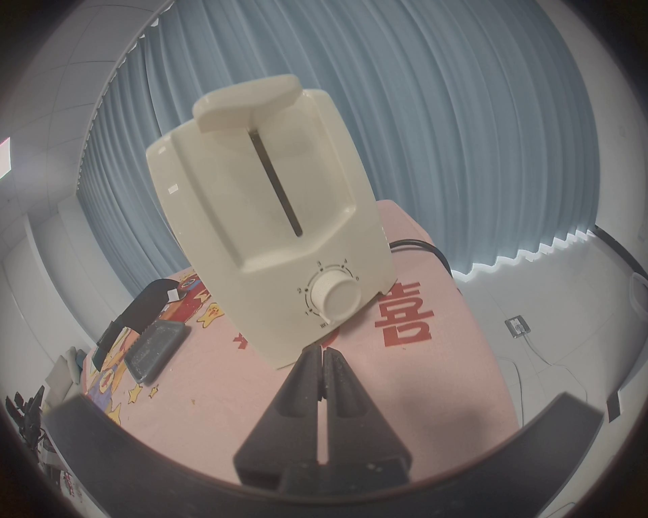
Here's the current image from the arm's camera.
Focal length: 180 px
What is the distance between the camera and the surface at <374, 185>?
0.827 meters
Need depth of the surface at <289, 103> from the camera.
0.074 meters
does the surface at <419, 137> sit further than 0.3 meters away from the lens
Yes or no?
yes
What depth would a depth sensor at the camera report for the surface at <321, 253>?
0.097 meters
